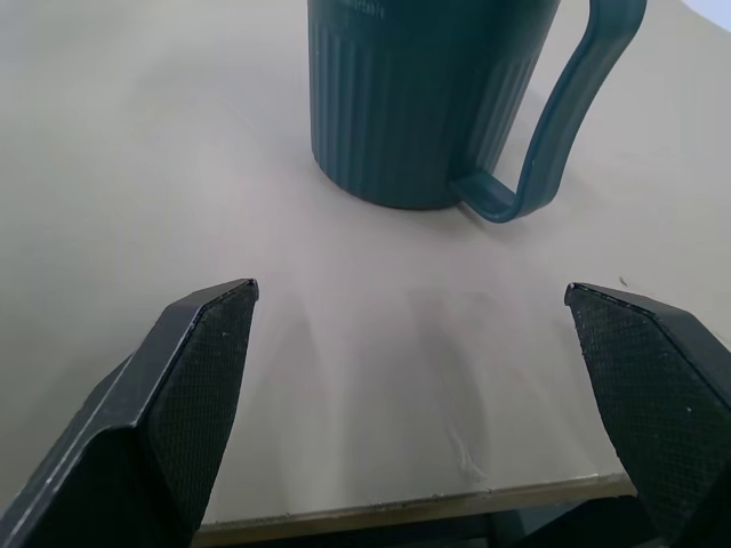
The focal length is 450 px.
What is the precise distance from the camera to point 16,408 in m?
0.11

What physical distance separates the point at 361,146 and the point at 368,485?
0.11 meters

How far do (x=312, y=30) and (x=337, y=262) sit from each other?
2.97 inches

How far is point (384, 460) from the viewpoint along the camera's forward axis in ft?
0.35

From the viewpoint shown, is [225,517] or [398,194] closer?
[225,517]

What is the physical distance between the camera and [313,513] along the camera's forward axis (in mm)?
98

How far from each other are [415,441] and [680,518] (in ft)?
0.19

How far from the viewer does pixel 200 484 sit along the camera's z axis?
0.07m

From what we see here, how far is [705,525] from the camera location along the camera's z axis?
0.06 m

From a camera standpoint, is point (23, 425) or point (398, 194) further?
point (398, 194)

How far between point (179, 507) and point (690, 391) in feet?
0.24

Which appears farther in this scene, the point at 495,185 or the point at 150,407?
the point at 495,185

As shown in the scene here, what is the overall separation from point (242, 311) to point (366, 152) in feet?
0.29

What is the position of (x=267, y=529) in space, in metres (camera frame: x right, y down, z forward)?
(-0.020, 0.056, 0.097)

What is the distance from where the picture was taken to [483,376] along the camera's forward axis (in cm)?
12.4

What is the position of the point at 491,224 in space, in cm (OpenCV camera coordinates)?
(5.0, -1.8, 17.0)

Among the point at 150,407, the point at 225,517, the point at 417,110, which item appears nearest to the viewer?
the point at 150,407

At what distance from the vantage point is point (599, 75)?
0.370 feet

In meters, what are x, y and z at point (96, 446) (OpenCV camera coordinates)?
(-0.031, 0.021, 0.053)

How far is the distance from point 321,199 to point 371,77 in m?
0.05

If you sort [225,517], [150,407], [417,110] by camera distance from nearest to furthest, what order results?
[150,407] < [225,517] < [417,110]

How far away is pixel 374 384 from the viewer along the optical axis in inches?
4.74

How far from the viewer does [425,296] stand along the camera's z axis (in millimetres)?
143
